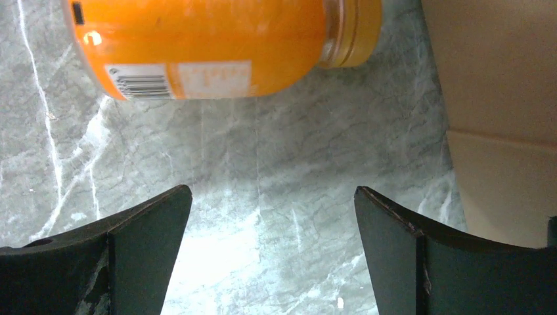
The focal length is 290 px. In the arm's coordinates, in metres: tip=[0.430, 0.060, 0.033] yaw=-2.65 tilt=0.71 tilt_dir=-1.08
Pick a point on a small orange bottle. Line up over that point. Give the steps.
Small orange bottle: pixel (178, 49)
Going straight down, the gripper lands at: (274, 180)
Error right in the image ≈ -0.030 m
Error up in the image ≈ 0.063 m
Image right, in the arm's axes = (cos(yaw), sin(yaw)) = (cos(-2.65), sin(-2.65)) = (-0.882, -0.472)
Image up, in the arm's axes = (-sin(yaw), cos(yaw)) = (0.472, -0.882)
Move = error right · image right + error up · image up = -0.030 · (-0.882, -0.472) + 0.063 · (0.472, -0.882) = (0.056, -0.041) m
Goal = tip + move = (0.430, 0.060) + (0.056, -0.041) = (0.486, 0.019) m
Distance to move = √(0.056² + (-0.041)²) = 0.069 m
Lined up before the move (within 0.02 m)? 0.069 ≥ 0.02, so no
